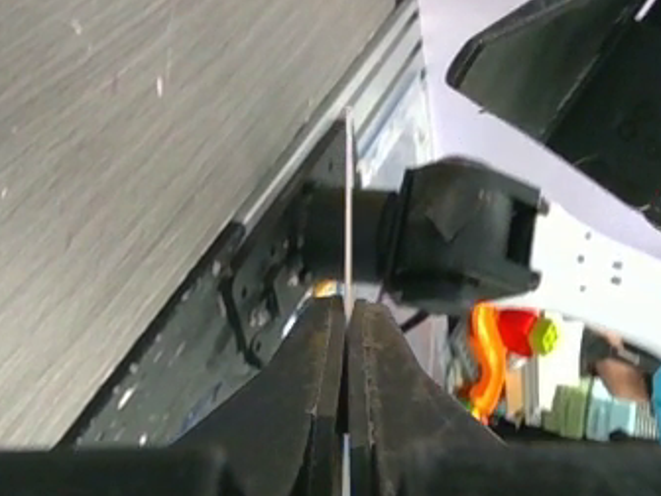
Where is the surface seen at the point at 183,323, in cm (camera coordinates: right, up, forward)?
(-7.5, -3.9, 44.5)

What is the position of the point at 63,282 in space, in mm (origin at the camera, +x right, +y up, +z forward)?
(-110, -14, 355)

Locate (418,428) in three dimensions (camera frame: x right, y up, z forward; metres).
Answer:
(0.009, -0.018, 0.086)

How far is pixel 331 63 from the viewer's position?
0.602 meters

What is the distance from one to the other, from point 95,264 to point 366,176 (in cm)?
33.9

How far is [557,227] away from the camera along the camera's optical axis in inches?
19.94

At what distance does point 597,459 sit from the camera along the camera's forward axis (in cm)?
3.4

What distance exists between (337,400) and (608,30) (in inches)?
7.54

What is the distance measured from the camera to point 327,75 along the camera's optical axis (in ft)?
1.966

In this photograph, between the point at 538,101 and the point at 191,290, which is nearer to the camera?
the point at 538,101

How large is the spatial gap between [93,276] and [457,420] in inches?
12.10

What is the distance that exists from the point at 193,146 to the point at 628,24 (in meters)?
0.248

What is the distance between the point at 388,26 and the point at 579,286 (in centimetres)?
31.7

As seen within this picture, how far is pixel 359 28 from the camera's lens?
647mm

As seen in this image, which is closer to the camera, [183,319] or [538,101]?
[538,101]

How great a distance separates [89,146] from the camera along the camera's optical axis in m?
0.363

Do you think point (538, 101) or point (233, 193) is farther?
point (233, 193)

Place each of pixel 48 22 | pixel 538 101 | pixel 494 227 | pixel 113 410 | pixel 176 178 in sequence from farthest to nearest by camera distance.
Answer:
1. pixel 494 227
2. pixel 176 178
3. pixel 113 410
4. pixel 48 22
5. pixel 538 101

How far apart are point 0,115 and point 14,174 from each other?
23 mm

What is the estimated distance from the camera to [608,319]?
1.691 feet

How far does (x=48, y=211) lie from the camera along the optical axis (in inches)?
13.49

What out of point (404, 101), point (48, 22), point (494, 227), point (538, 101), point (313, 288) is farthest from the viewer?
point (404, 101)

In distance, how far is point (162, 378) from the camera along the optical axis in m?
0.431
